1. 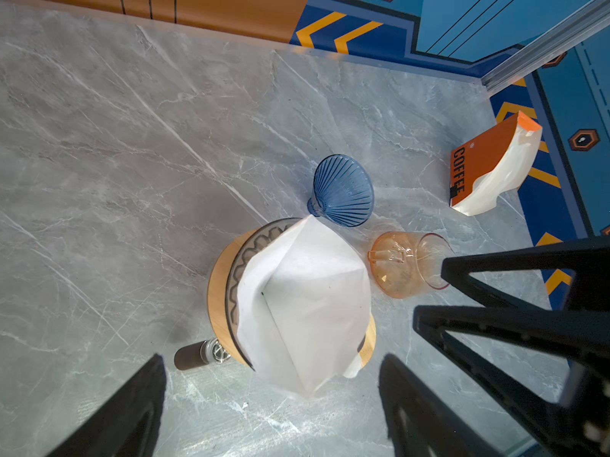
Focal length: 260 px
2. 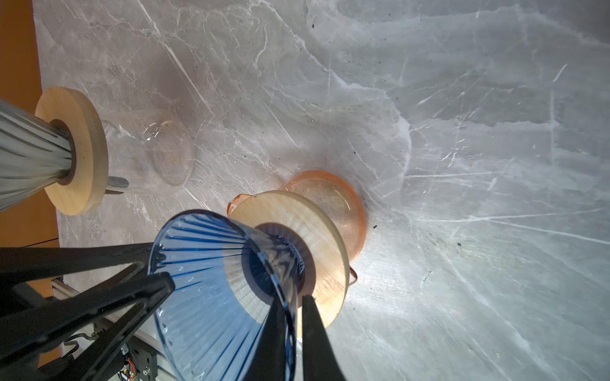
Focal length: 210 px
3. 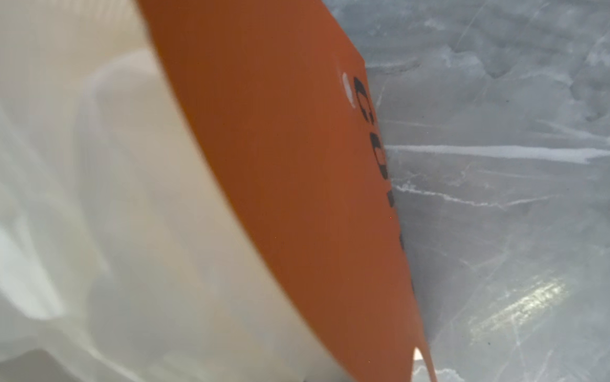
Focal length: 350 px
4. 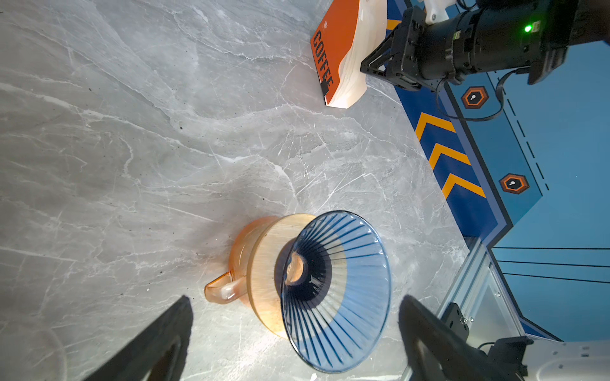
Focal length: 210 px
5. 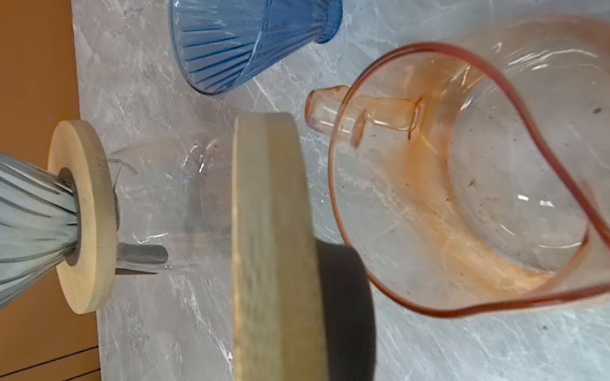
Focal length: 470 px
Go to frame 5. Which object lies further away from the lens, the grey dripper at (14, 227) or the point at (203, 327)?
The point at (203, 327).
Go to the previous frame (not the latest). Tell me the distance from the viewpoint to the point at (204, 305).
23.6 cm.
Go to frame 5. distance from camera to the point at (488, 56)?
20.6 cm.
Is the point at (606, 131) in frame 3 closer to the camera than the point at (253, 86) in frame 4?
Yes.
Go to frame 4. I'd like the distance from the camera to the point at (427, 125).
55.3 cm.
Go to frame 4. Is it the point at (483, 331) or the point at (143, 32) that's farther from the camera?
The point at (483, 331).
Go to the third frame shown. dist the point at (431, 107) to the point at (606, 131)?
7.1 cm.
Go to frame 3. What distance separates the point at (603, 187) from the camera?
12.7 cm.
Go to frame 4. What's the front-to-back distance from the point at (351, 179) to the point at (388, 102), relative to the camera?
10.5 cm.
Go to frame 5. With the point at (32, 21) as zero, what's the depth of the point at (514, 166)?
-50.2 cm.
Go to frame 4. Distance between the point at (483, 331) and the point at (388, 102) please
53.2 cm.
